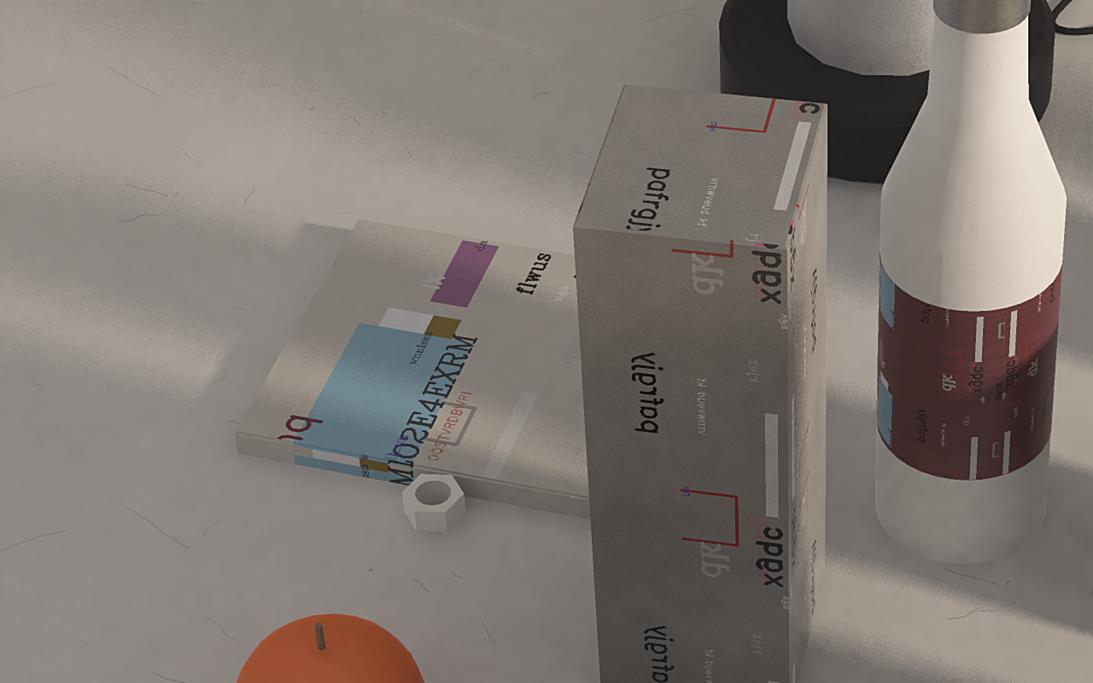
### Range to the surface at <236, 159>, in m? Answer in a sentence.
The distance from the camera to the surface at <236, 159> is 1.321 metres.

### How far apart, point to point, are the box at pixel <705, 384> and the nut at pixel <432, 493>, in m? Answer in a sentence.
The 3D distance between the box at pixel <705, 384> and the nut at pixel <432, 493> comes to 0.202 metres.

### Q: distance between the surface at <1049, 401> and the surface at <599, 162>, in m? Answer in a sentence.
The 3D distance between the surface at <1049, 401> and the surface at <599, 162> comes to 0.210 metres.

